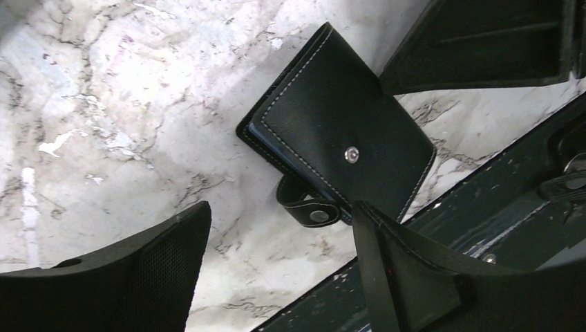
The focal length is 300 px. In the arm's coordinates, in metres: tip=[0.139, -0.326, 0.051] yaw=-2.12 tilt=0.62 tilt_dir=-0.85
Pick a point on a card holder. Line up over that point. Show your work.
Card holder: at (334, 133)
Where the gripper would land: (269, 181)
Error right in the picture ~ 0.032 m
Error up in the picture ~ 0.035 m
Picture right, in the arm's axes = (cos(yaw), sin(yaw)) = (cos(-2.12), sin(-2.12)) = (-0.522, -0.853)
Picture up, in the arm's axes = (-sin(yaw), cos(yaw)) = (0.853, -0.522)
Move = error right * picture right + error up * picture up = 0.032 * (-0.522, -0.853) + 0.035 * (0.853, -0.522) = (0.013, -0.046) m
Goal = tip + move = (0.139, -0.326) + (0.013, -0.046) = (0.152, -0.372) m
Length of the move = sqrt(0.013**2 + (-0.046)**2) = 0.048 m
Already lined up (within 0.02 m)? 0.048 >= 0.02, so no
